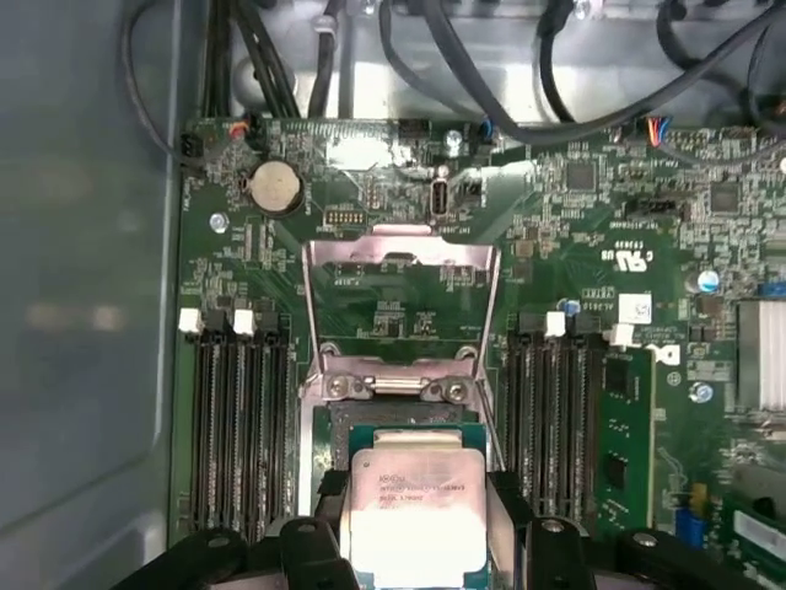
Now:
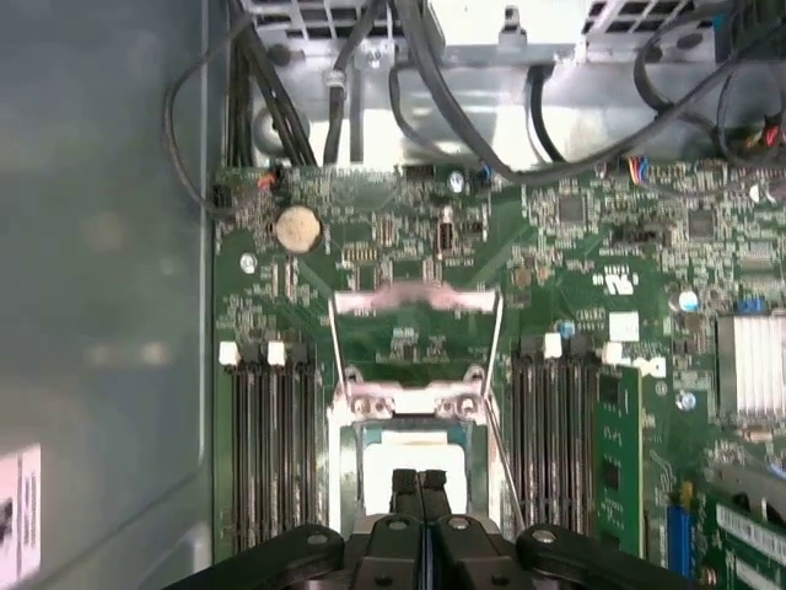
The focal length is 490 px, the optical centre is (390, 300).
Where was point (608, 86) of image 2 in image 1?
[626, 44]
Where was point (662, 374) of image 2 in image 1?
[675, 362]
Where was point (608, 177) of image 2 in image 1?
[623, 142]
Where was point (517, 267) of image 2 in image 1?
[518, 237]
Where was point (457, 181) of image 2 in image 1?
[455, 140]
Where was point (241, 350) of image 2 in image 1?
[205, 318]
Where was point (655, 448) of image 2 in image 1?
[664, 444]
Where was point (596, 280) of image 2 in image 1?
[605, 255]
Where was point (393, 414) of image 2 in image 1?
[373, 395]
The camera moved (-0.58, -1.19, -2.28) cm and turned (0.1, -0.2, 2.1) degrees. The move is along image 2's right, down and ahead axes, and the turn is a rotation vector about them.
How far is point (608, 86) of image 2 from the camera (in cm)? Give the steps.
Match in image 1: (626, 44)
Lens distortion: small
Corrected for the turn = (626, 44) rotated by (-0.1, 0.2, -2.1) degrees = (618, 36)
Disparity in y = 36 - 86 = -50 px
Pixels from centre = 36 - 300 = -264 px
Depth = (focal length · move down - pixels from centre · move ahead) / disparity = (490 · (-1.19) - (-264) · (-2.28)) / (-50) = (-583.1 - 601.92) / (-50) = -1185.02 / (-50) = 23.7 cm
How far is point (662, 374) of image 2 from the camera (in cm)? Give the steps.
Match in image 1: (675, 362)
Lens distortion: small
Corrected for the turn = (675, 362) rotated by (-0.1, 0.2, -2.1) degrees = (679, 352)
Disparity in y = 352 - 374 = -22 px
Pixels from centre = 352 - 300 = 52 px
Depth = (focal length · move down - pixels from centre · move ahead) / disparity = (490 · (-1.19) - 52 · (-2.28)) / (-22) = (-583.1 - (-118.56)) / (-22) = -464.54 / (-22) = 21.1 cm
